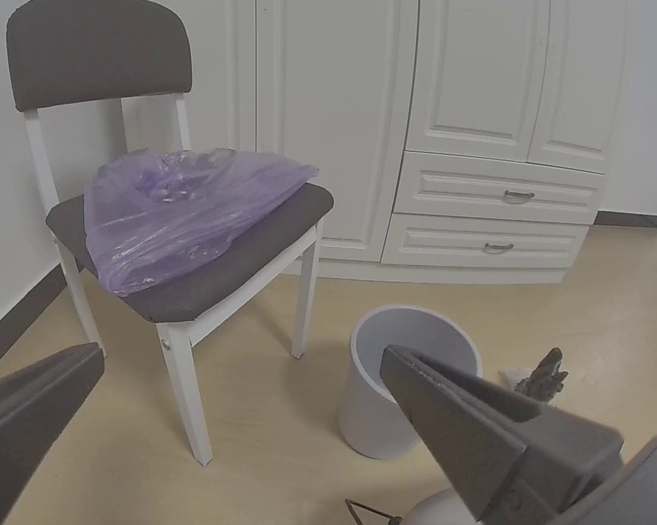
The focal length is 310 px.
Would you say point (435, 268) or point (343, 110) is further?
point (435, 268)

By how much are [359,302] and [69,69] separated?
36.50 inches

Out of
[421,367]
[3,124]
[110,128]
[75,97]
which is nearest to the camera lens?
[421,367]

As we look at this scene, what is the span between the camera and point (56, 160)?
0.624 m

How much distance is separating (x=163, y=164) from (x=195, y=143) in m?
0.358

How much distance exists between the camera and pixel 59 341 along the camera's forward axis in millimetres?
615

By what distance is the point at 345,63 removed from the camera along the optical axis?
655 millimetres

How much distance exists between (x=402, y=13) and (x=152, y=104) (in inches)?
27.21

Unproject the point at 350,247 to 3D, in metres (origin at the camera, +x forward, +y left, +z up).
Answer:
(0.967, -0.067, 0.044)

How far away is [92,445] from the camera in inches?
18.17

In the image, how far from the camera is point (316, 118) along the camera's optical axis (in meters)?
0.730

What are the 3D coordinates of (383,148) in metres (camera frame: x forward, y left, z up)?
(0.791, -0.154, 0.293)

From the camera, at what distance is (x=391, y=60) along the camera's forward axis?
2.164 feet

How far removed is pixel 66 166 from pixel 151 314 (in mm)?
813

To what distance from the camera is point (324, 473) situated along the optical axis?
554 millimetres

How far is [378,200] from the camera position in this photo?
0.880 m

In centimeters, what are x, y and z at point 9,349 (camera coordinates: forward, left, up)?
(53.1, 80.0, -28.7)

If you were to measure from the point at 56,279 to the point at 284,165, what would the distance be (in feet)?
2.713

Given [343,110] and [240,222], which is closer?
[240,222]

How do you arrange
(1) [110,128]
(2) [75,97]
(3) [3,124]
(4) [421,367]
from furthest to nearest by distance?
(1) [110,128]
(3) [3,124]
(2) [75,97]
(4) [421,367]

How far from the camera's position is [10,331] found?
54.0cm

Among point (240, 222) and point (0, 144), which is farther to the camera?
point (0, 144)

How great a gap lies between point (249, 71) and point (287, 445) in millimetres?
842
